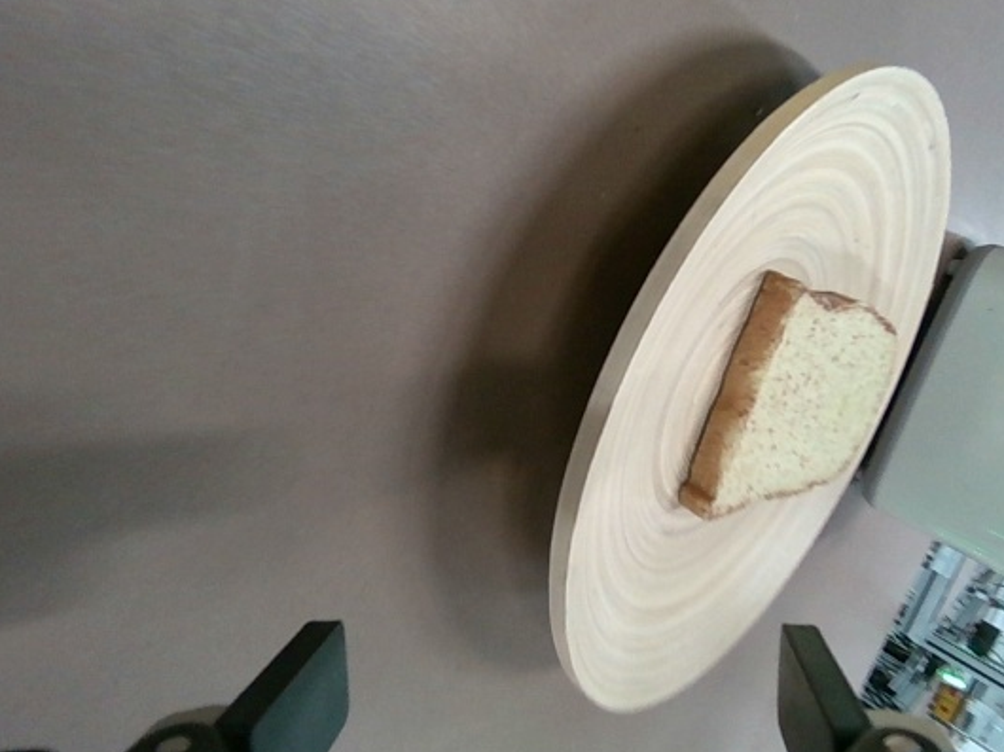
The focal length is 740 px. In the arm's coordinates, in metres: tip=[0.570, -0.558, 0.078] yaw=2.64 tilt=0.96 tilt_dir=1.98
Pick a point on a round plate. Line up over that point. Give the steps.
Round plate: at (832, 196)
Where the gripper would land: (354, 498)
Offset right in the image ~ 0.227 m
Offset up in the image ~ 0.030 m
Image right, in the arm's axes = (cos(yaw), sin(yaw)) = (cos(2.64), sin(2.64)) = (-0.877, 0.481)
Image up, in the arm's axes = (-sin(yaw), cos(yaw)) = (-0.481, -0.877)
Move = offset right * image right + offset up * image up = 0.227 * (-0.877, 0.481) + 0.030 * (-0.481, -0.877) = (-0.214, 0.083) m
Target = tip + move = (0.570, -0.558) + (-0.214, 0.083) = (0.356, -0.475) m
Length of the move = sqrt((-0.214)**2 + 0.083**2) = 0.230 m
Lined up before the move (within 0.02 m)? 0.230 >= 0.02, so no
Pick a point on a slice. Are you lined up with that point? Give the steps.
Slice: at (806, 379)
Where the gripper would land: (354, 498)
Offset right in the image ~ 0.204 m
Offset up in the image ~ -0.049 m, after correcting for the viewing angle (in raw pixels, the point is above the landing spot)
Image right, in the arm's axes = (cos(yaw), sin(yaw)) = (cos(2.64), sin(2.64)) = (-0.877, 0.481)
Image up, in the arm's axes = (-sin(yaw), cos(yaw)) = (-0.481, -0.877)
Move = offset right * image right + offset up * image up = 0.204 * (-0.877, 0.481) + (-0.049) * (-0.481, -0.877) = (-0.155, 0.141) m
Target = tip + move = (0.570, -0.558) + (-0.155, 0.141) = (0.415, -0.417) m
Length of the move = sqrt((-0.155)**2 + 0.141**2) = 0.210 m
Lined up (within 0.02 m)? 0.210 >= 0.02, so no
